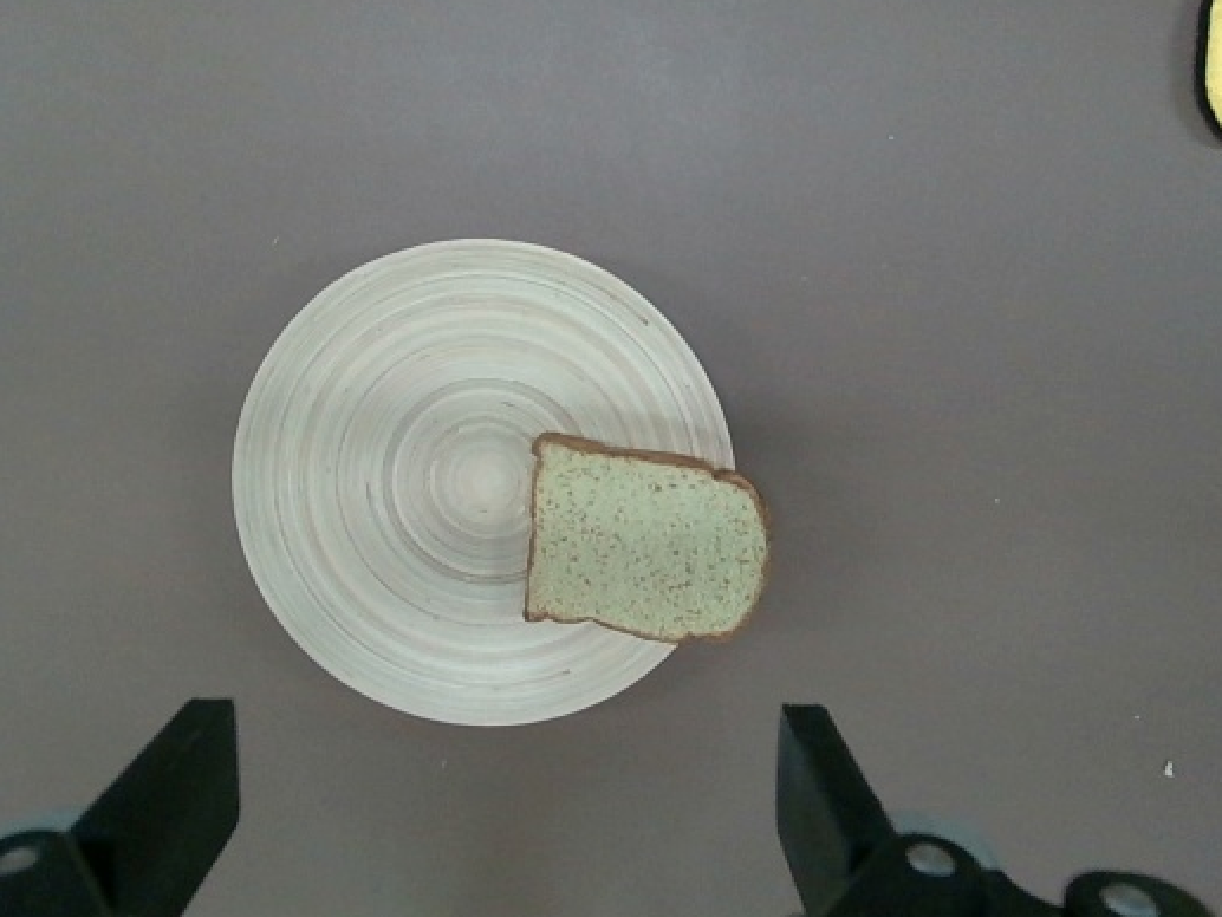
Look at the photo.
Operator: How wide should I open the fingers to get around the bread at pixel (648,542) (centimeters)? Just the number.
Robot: 13.8
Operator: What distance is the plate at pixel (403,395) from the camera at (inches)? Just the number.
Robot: 21.9
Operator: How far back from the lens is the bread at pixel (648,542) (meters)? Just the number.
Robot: 0.531
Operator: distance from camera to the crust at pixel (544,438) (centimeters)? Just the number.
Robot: 54.9
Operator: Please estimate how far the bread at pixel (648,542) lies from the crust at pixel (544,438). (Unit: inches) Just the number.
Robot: 3.4
